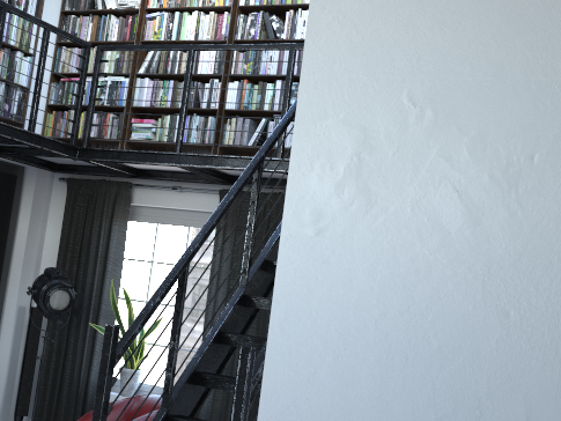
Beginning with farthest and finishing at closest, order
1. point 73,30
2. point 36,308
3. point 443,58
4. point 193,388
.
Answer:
1. point 73,30
2. point 36,308
3. point 193,388
4. point 443,58

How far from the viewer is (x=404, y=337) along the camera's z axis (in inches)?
111

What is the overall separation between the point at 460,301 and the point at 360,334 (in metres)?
0.29

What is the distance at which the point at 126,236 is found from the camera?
890 cm

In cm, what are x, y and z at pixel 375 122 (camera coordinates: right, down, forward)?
(27, -25, 293)

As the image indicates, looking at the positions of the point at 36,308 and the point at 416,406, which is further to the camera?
the point at 36,308

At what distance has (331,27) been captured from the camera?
9.94 ft

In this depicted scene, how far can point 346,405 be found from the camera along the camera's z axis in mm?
2854

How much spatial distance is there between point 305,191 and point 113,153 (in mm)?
4985

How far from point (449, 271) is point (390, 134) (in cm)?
42

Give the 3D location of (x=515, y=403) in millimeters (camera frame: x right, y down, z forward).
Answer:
(587, 483, 2671)

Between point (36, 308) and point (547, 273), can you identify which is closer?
point (547, 273)

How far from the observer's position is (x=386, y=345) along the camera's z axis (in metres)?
2.83

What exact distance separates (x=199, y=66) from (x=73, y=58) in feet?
4.31

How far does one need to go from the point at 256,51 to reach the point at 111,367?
4.80 metres

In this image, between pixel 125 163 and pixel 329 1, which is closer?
pixel 329 1

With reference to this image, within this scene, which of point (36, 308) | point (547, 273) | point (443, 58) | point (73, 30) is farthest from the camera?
point (73, 30)

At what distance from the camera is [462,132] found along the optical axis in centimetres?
282

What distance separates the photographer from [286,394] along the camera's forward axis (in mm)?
2931

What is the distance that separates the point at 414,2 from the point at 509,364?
1029 millimetres

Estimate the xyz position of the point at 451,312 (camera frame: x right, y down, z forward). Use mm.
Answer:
(448, 268, 2767)

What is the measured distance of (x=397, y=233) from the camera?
9.39ft

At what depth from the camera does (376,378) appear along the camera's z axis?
2829 millimetres
